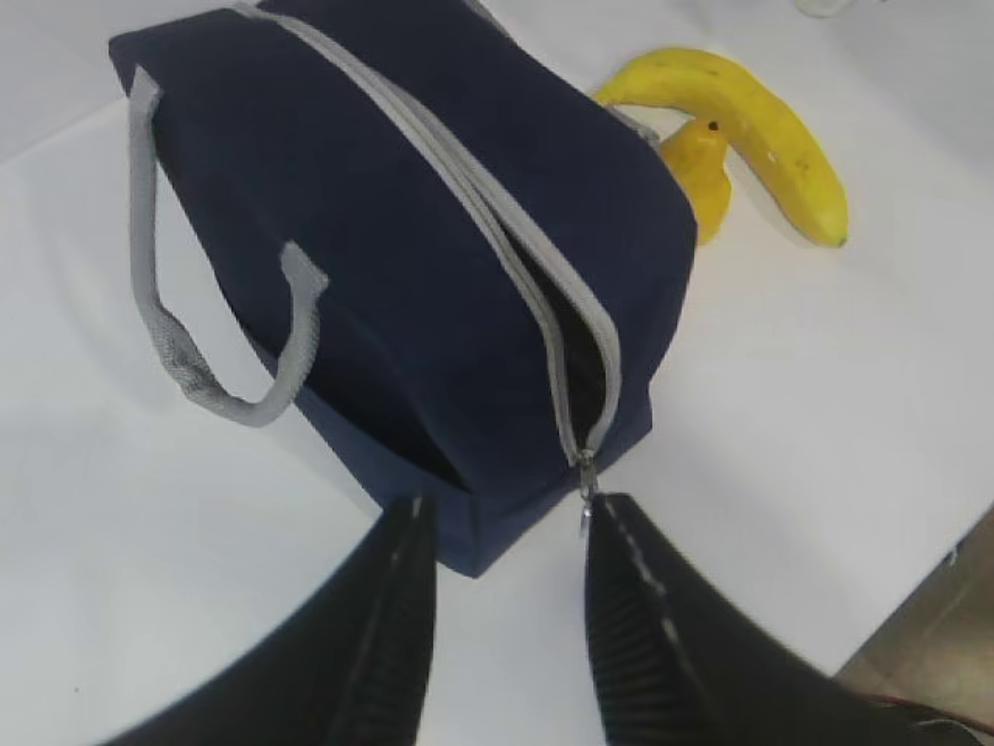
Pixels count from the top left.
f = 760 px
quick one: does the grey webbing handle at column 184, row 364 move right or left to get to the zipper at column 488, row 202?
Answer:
Right.
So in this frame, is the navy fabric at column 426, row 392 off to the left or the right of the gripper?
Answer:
Left.
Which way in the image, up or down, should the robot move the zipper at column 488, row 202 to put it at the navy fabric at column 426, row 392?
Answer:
Down.
